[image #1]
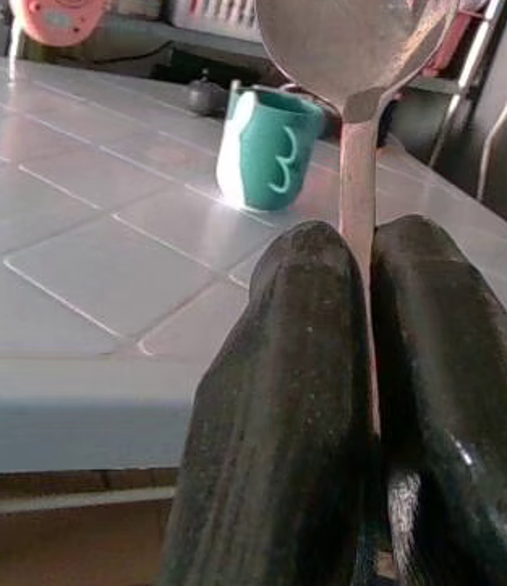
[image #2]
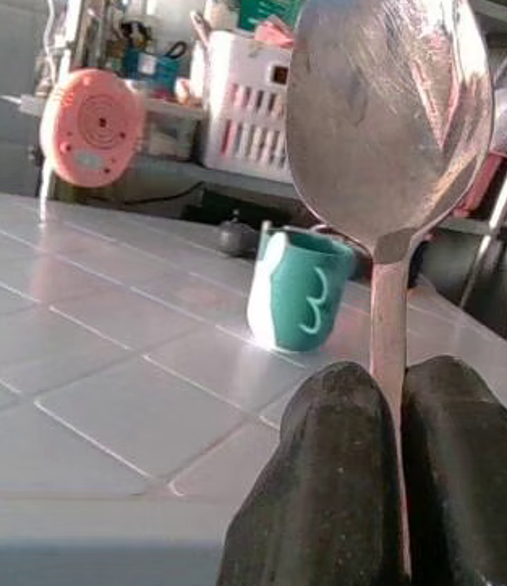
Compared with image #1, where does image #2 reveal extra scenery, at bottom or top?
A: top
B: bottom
A
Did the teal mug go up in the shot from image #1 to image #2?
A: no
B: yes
A
